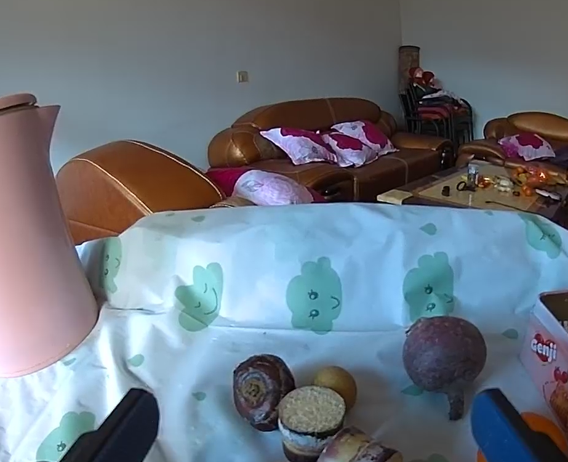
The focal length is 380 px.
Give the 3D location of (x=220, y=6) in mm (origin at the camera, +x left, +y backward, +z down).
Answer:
(503, -2454, -1705)

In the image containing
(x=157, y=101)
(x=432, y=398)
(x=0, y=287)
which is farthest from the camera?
(x=157, y=101)

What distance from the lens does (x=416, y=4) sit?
12.737 ft

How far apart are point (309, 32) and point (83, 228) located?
2707 millimetres

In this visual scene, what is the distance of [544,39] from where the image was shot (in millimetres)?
2999

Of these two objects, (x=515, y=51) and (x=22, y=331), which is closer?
(x=22, y=331)

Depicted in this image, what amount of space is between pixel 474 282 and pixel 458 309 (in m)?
0.027

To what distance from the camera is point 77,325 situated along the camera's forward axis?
285mm

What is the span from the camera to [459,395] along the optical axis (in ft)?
0.592

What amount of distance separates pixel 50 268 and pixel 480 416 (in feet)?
1.013

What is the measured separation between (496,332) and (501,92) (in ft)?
14.216

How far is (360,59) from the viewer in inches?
144.42

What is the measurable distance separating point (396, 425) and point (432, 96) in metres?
4.156

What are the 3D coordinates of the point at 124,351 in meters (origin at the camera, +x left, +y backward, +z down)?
(0.121, -0.252, 0.085)

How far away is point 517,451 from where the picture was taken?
64 millimetres

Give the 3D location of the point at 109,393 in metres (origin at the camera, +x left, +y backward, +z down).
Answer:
(0.118, -0.213, 0.103)

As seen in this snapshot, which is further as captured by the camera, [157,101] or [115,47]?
[157,101]

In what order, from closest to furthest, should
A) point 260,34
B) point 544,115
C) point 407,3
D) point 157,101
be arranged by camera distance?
1. point 157,101
2. point 260,34
3. point 544,115
4. point 407,3

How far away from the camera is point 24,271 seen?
24.6 centimetres

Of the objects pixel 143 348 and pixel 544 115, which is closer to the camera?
pixel 143 348

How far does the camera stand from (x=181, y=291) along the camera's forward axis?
0.309 m

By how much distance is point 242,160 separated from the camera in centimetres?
244.4

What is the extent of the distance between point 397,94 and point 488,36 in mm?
1360
